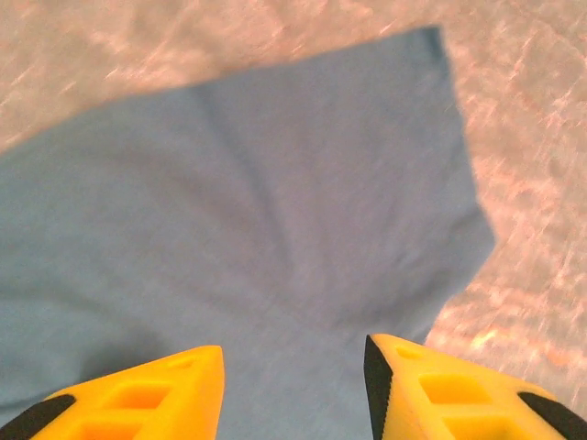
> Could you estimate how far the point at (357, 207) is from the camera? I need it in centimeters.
21.1 cm
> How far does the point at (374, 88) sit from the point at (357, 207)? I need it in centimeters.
6.9 cm
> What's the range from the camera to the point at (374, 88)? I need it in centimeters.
20.6 cm
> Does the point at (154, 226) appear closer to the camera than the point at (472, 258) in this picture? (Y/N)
Y
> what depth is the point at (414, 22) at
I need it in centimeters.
20.6 cm
